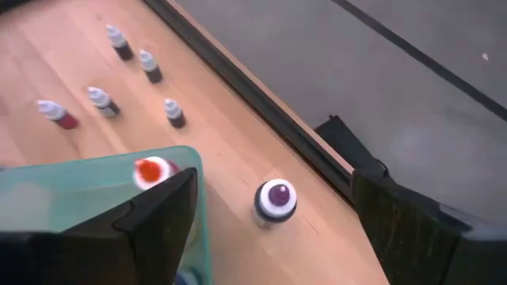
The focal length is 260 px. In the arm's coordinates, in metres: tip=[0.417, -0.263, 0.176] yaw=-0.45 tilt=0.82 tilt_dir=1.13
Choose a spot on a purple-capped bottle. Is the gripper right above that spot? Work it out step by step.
Purple-capped bottle: pixel (275, 200)
Spot straight below the gripper: (262, 237)
Offset right in the picture ≈ 0.006 m
Offset up in the picture ≈ 0.014 m
Picture right, in the arm's axes = (cos(yaw), sin(yaw)) = (cos(-0.45), sin(-0.45)) = (0.900, -0.435)
Picture up, in the arm's axes = (-sin(yaw), cos(yaw)) = (0.435, 0.900)
Move = offset right * picture right + offset up * picture up = 0.006 * (0.900, -0.435) + 0.014 * (0.435, 0.900) = (0.011, 0.010) m
Goal = tip + move = (0.417, -0.263) + (0.011, 0.010) = (0.428, -0.253) m
Length of the move = sqrt(0.011^2 + 0.010^2) = 0.015 m
Lined up (within 0.02 m)? 0.015 < 0.02, so yes
